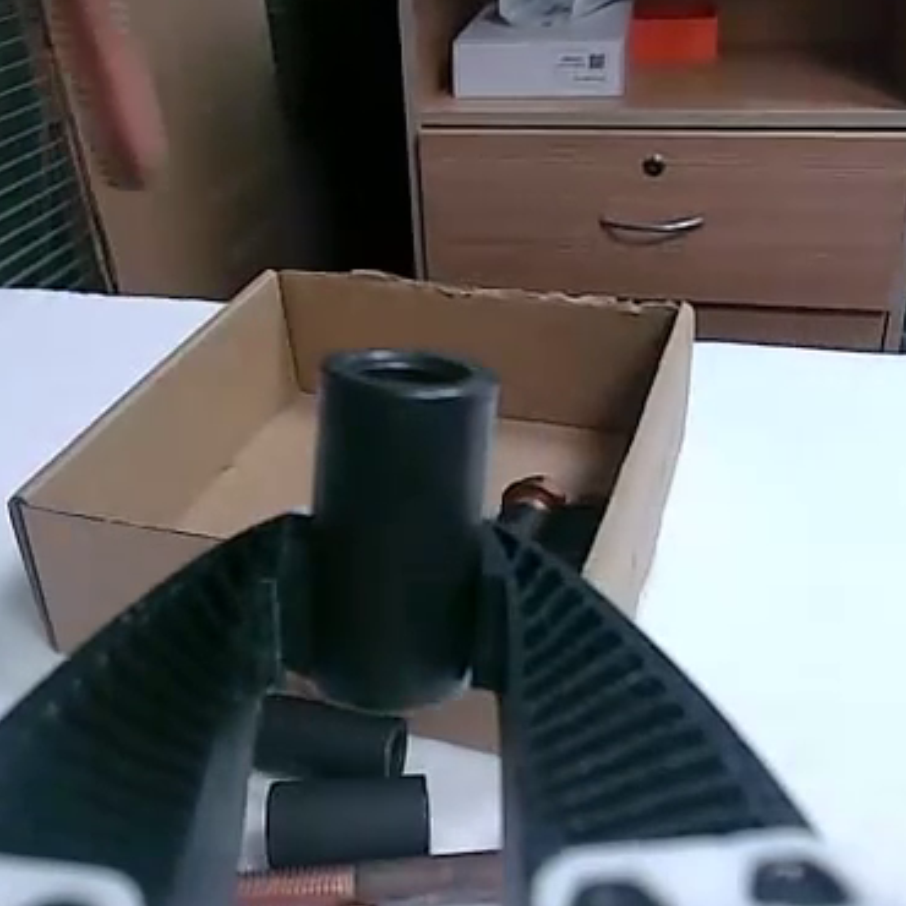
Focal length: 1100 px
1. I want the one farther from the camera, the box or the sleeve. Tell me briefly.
The box sits farther back.
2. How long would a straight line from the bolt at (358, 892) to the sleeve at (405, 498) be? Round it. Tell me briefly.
I'd say 6 inches.
